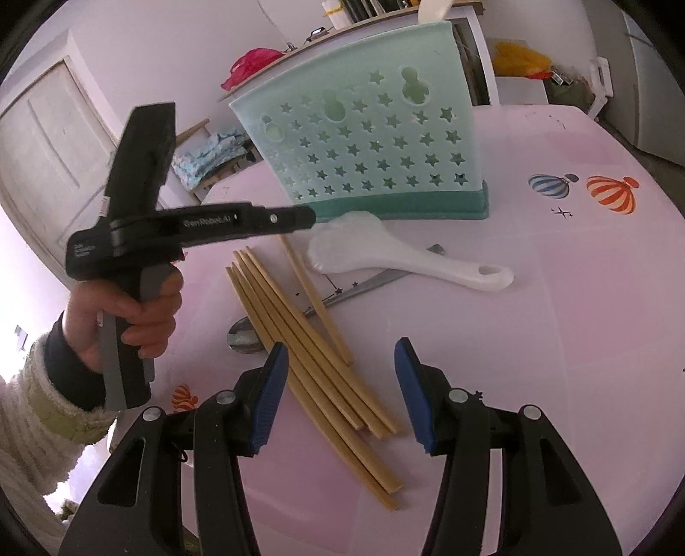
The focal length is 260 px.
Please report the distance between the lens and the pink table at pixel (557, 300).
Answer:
approx. 11.1 cm
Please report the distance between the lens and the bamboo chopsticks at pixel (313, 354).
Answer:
approx. 15.2 cm
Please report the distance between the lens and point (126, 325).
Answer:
approx. 12.8 cm
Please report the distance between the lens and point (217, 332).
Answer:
approx. 20.9 cm
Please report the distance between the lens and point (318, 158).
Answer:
approx. 19.5 cm
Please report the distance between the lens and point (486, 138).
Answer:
approx. 24.7 cm
